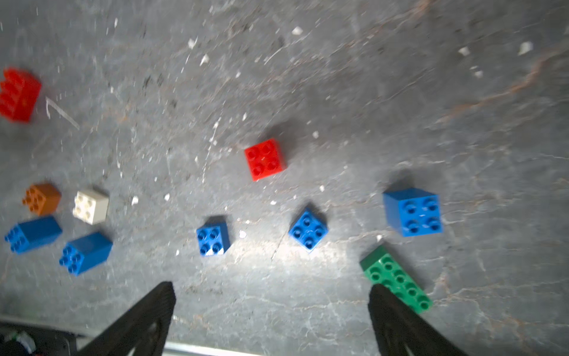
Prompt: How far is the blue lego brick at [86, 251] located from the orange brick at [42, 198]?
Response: ~4.4 in

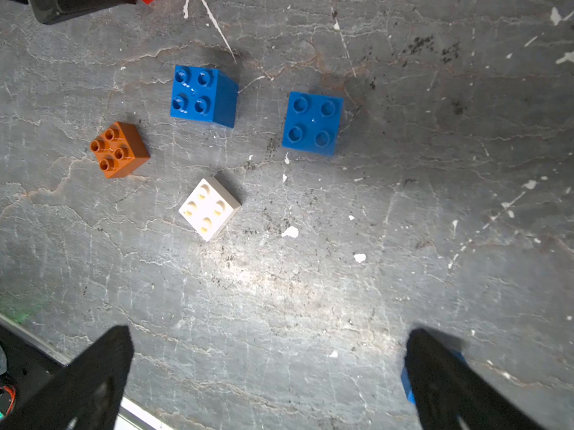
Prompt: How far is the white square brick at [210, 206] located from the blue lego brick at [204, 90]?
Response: ~3.0 in

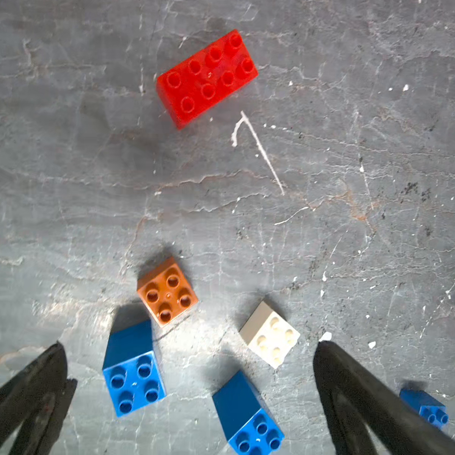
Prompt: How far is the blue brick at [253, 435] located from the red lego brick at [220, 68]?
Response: ~9.1 in

